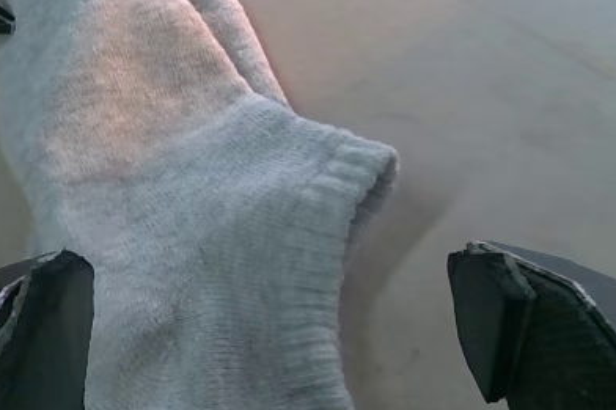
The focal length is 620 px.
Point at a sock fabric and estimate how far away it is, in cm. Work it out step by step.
Location: (209, 203)
Opposite edges: (34, 230), (353, 135)
Size in pixels = sqrt((353 - 34)^2 + (230 - 135)^2) = 333 px
Real size: about 8.3 cm
Depth = focal length * real size / size in pixels = 620 * 8.3 / 333 = 15.5 cm
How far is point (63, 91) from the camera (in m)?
0.17
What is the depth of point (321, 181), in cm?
13.7
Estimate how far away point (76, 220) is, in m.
0.15
